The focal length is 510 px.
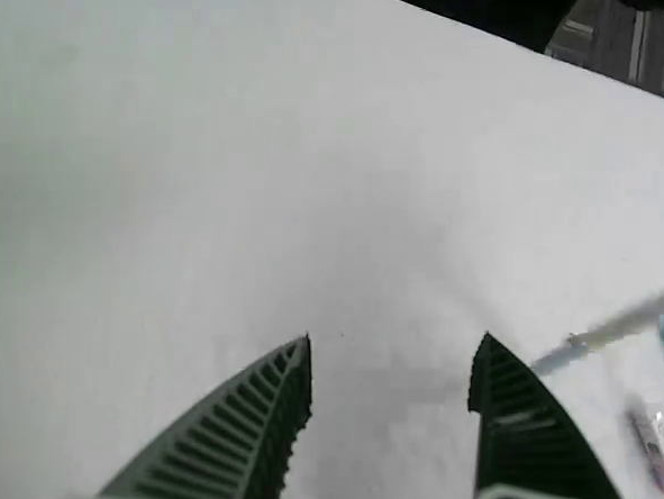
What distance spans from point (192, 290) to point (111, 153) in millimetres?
110

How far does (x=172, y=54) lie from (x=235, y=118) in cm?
6.7

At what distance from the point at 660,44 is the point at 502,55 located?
3.646ft

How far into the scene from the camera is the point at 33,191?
33.3cm

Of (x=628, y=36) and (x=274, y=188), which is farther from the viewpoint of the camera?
(x=628, y=36)

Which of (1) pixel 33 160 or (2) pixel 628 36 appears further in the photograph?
(2) pixel 628 36

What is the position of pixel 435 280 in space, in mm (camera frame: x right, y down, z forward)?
(72, 21, 352)

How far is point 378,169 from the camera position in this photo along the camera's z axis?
36.7 centimetres

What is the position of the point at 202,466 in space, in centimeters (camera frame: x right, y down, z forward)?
(-2.2, 3.7, 8.8)

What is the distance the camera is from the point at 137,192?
341 millimetres

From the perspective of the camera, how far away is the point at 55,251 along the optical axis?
0.326m

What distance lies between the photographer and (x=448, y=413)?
0.330m

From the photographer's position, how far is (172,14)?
14.82 inches

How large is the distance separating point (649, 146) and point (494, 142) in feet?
0.421

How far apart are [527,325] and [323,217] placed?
6.30 inches

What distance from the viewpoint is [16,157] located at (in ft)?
1.107

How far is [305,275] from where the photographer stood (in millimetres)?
342

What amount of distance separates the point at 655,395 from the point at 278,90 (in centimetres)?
34.2

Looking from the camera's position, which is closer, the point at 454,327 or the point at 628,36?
the point at 454,327

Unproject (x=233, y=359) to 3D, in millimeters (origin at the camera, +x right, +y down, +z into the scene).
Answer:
(-63, 69, 323)

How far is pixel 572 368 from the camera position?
1.142 ft
